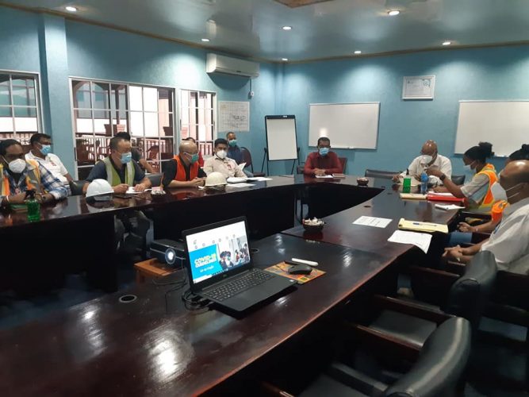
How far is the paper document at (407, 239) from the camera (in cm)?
214.1
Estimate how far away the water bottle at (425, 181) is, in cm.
365.4
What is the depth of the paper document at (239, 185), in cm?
390.8
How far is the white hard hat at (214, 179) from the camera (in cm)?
363.5
